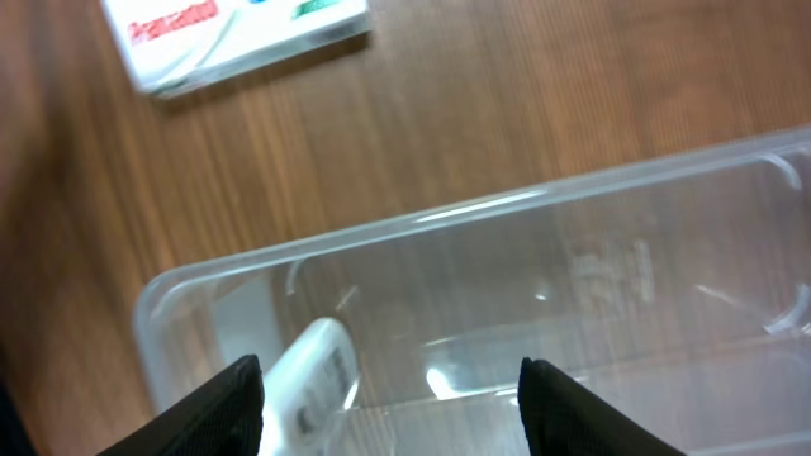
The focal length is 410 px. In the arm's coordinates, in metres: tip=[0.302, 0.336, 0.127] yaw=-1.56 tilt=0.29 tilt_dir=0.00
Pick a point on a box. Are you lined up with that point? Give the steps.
Box: at (193, 42)
Going straight down, the gripper lands at: (402, 255)
Offset right in the picture ≈ -0.103 m
Offset up in the picture ≈ 0.109 m
Picture right, in the arm's axes = (cos(yaw), sin(yaw)) = (cos(-1.56), sin(-1.56)) = (0.011, -1.000)
Picture up, in the arm's axes = (-sin(yaw), cos(yaw)) = (1.000, 0.011)
Move = offset right * picture right + offset up * picture up = -0.103 * (0.011, -1.000) + 0.109 * (1.000, 0.011) = (0.108, 0.104) m
Goal = tip + move = (0.302, 0.336) + (0.108, 0.104) = (0.410, 0.440) m
Length of the move = sqrt(0.108^2 + 0.104^2) = 0.150 m
Lined up (within 0.02 m)? 0.150 >= 0.02, so no
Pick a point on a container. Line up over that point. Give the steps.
Container: at (624, 272)
Going straight down, the gripper lands at: (402, 255)
Offset right in the picture ≈ 0.124 m
Offset up in the picture ≈ -0.009 m
Picture right, in the arm's axes = (cos(yaw), sin(yaw)) = (cos(-1.56), sin(-1.56)) = (0.011, -1.000)
Picture up, in the arm's axes = (-sin(yaw), cos(yaw)) = (1.000, 0.011)
Move = offset right * picture right + offset up * picture up = 0.124 * (0.011, -1.000) + (-0.009) * (1.000, 0.011) = (-0.008, -0.124) m
Goal = tip + move = (0.302, 0.336) + (-0.008, -0.124) = (0.294, 0.212) m
Length of the move = sqrt((-0.008)^2 + (-0.124)^2) = 0.124 m
Lined up before moving (within 0.02 m)? 0.124 >= 0.02, so no
